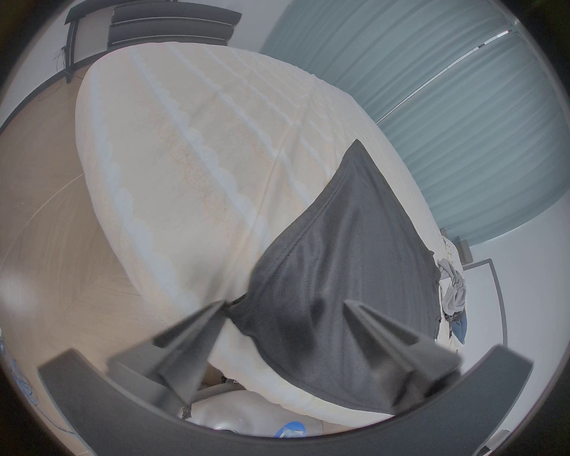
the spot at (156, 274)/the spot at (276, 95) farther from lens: The spot at (276, 95).
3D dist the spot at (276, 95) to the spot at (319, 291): 33 cm.
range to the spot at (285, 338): 10 cm.
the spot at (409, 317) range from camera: 21 cm.
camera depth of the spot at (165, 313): 7 cm.
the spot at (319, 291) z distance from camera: 12 cm.
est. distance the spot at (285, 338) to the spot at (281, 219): 10 cm.
